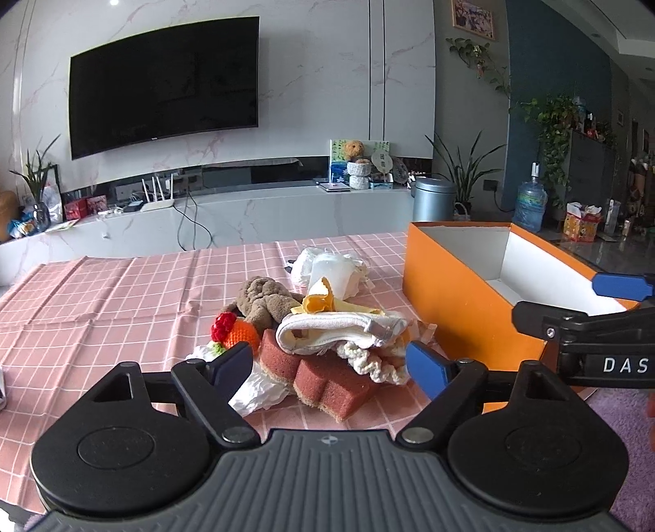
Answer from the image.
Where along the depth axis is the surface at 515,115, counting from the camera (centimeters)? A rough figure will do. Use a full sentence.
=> The camera is separated from the surface at 515,115 by 193 centimetres.
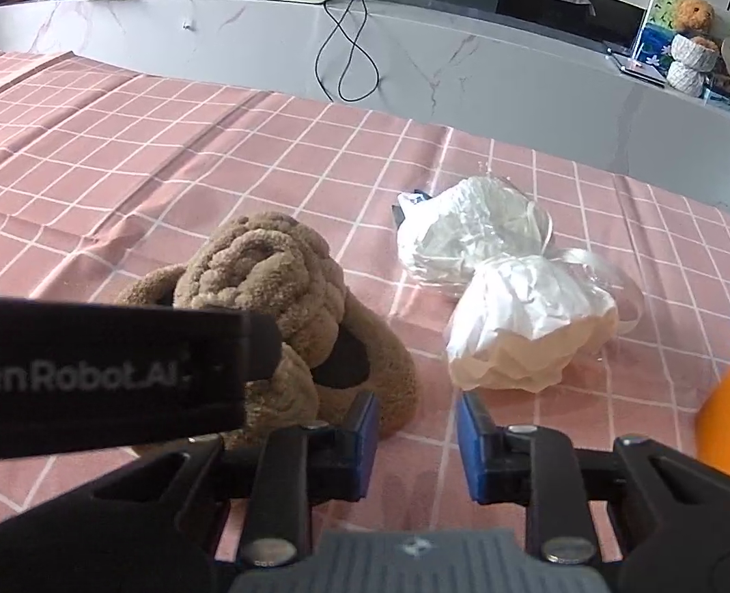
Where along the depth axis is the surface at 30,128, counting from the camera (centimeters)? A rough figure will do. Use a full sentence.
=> The camera is separated from the surface at 30,128 by 39 centimetres.
